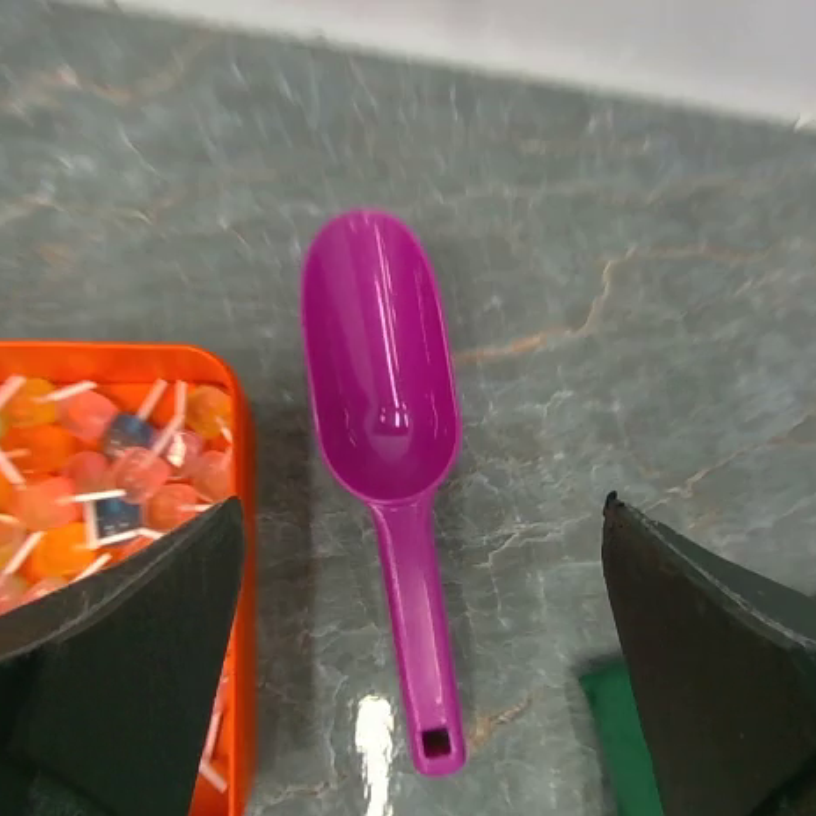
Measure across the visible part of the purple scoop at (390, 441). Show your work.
Physical size ≈ 22.9 cm
Endpoints: (352, 211), (446, 775)
Size in the image = √((446 − 352)² + (775 − 211)²) = 572 px
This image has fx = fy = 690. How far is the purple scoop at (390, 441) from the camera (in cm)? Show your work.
Depth = focal length × physical size ÷ size in the image = 690 × 22.9 ÷ 572 = 27.6 cm
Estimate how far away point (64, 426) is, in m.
0.285
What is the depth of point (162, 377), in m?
0.293
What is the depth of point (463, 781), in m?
0.292
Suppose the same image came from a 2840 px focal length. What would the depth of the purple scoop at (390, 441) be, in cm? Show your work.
Depth = focal length × physical size ÷ size in the image = 2840 × 22.9 ÷ 572 = 113.7 cm
